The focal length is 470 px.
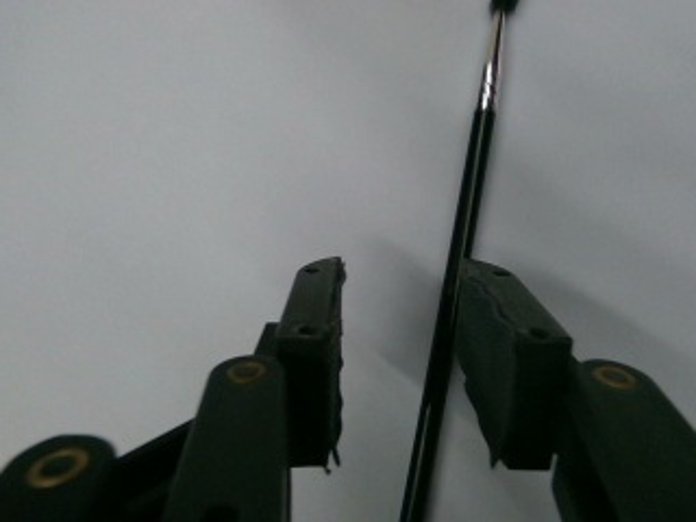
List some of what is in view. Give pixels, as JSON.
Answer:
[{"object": "thin black brush", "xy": [460, 251]}]

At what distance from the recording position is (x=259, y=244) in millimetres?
139

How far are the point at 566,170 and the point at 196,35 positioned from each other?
123 mm

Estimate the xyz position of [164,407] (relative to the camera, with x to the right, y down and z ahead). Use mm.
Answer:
(-53, 42, 136)

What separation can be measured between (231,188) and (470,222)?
71 millimetres

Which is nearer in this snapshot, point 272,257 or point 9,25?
point 272,257

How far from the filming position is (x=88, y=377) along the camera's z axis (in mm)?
143

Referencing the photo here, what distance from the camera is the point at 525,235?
124 millimetres

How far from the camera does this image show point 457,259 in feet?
0.413

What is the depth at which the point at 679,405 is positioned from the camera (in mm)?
109

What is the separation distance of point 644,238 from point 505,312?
67 millimetres

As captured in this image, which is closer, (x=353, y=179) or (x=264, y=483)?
(x=264, y=483)

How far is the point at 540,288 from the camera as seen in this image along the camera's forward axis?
0.395 ft

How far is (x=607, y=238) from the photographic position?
0.391ft

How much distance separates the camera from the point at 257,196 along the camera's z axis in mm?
141

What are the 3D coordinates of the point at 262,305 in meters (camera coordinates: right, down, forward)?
(-0.024, 0.013, 0.135)

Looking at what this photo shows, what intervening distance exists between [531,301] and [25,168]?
16.8cm

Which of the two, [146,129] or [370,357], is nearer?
[370,357]
